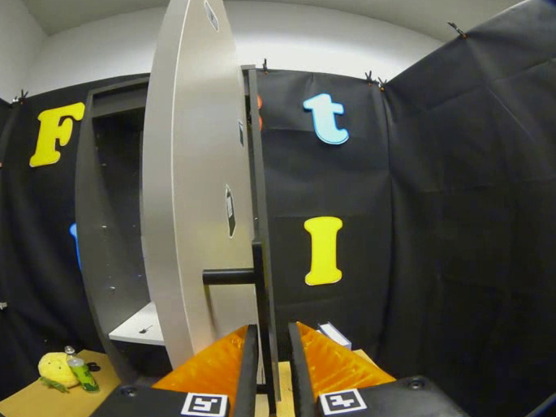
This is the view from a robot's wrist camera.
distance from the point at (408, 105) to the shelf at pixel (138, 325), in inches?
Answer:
about 51.8 in
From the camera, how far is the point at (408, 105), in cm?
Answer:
about 98.6 cm
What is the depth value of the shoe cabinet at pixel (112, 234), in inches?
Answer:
about 21.1 in
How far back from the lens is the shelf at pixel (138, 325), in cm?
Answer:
about 49.6 cm
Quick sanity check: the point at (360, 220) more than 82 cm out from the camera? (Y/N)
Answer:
Y
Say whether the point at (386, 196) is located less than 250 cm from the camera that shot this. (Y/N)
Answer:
Y
